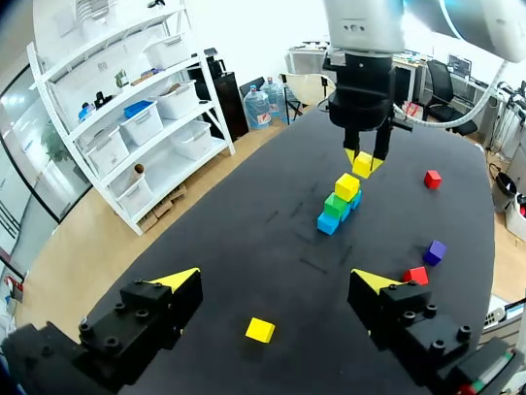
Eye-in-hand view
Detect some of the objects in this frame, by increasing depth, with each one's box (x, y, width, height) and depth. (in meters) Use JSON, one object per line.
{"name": "red cube", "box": [403, 267, 26, 18], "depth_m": 0.243}
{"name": "purple cube", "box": [423, 240, 23, 26], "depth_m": 0.257}
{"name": "green cube", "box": [323, 193, 24, 26], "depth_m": 0.329}
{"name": "blue cube", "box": [316, 213, 23, 23], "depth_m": 0.346}
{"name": "red cube", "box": [424, 170, 18, 19], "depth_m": 0.366}
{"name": "white storage bin", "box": [86, 127, 43, 49], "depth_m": 0.965}
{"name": "white storage bin", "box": [143, 33, 49, 37], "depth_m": 0.972}
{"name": "white storage bin", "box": [120, 101, 43, 45], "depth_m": 1.125}
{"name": "white storage bin", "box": [154, 81, 46, 38], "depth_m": 1.260}
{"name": "white storage bin", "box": [116, 174, 37, 42], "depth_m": 1.279}
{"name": "white metal shelf", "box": [100, 102, 114, 84], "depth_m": 1.281}
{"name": "white storage bin", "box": [171, 120, 42, 40], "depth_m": 1.511}
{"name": "white metal shelf", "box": [132, 137, 96, 85], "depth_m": 1.555}

